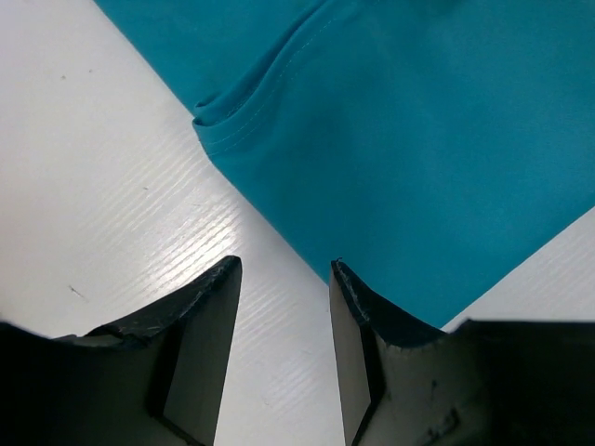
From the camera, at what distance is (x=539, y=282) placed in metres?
0.242

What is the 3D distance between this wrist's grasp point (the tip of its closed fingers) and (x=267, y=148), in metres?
0.081

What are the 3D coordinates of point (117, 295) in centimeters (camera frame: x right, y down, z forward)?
(-11.4, 4.4, 23.0)

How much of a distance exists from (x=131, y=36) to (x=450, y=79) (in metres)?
0.179

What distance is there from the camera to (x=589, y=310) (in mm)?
247

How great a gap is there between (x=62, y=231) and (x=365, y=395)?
0.723ft

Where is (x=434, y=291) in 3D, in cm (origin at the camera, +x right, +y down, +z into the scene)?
(8.5, 4.0, 22.5)

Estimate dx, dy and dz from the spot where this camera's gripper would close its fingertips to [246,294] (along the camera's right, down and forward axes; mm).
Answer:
(-26, 27, 84)

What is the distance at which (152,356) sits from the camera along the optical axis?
0.209 ft

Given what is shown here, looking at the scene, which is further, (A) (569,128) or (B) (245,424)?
(B) (245,424)

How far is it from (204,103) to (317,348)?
0.167 meters

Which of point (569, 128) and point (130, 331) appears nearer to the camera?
point (130, 331)

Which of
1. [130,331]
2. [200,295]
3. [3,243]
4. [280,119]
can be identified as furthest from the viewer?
[3,243]

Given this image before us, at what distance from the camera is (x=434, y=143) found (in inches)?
8.23

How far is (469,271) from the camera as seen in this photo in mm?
224

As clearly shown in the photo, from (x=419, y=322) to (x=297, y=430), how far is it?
209mm

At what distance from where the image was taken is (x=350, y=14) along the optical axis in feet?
0.636

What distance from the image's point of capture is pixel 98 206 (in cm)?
22.0

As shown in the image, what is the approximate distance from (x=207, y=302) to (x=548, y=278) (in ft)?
0.783

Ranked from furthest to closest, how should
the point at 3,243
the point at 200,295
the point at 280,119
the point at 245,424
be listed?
the point at 245,424
the point at 3,243
the point at 280,119
the point at 200,295

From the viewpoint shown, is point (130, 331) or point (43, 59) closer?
point (130, 331)

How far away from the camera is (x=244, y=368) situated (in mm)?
242

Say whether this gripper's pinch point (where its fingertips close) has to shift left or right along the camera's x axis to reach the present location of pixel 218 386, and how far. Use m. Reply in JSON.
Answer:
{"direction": "left", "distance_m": 0.019}

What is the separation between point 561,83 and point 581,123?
0.027 meters

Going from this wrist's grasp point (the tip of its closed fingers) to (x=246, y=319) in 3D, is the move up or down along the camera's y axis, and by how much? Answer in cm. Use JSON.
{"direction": "down", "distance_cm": 4.3}

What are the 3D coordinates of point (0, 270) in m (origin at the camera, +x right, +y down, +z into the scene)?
(-0.184, 0.028, 0.224)

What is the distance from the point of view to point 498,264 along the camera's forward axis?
0.224 metres
